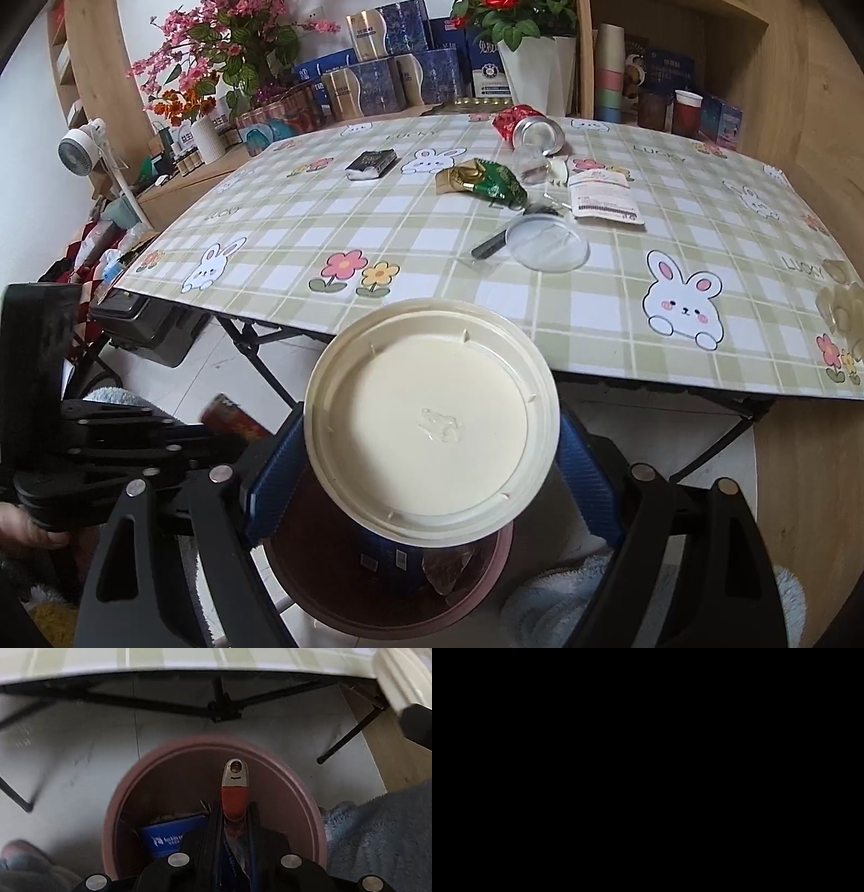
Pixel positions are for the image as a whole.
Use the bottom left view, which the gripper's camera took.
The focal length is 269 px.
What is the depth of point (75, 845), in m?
0.483
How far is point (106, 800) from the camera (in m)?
0.557
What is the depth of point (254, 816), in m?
0.113
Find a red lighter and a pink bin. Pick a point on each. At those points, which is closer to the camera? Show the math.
Red lighter: at (234, 794), depth ≈ 12.4 cm
Pink bin: at (156, 781), depth ≈ 32.6 cm
Depths: 12.4 < 32.6
Answer: red lighter
